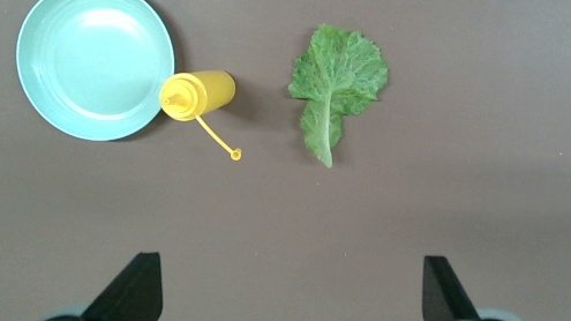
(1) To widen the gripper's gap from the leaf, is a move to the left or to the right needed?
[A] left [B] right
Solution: A
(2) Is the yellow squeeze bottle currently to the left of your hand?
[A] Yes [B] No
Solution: A
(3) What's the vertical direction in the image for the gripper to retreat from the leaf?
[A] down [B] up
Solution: A
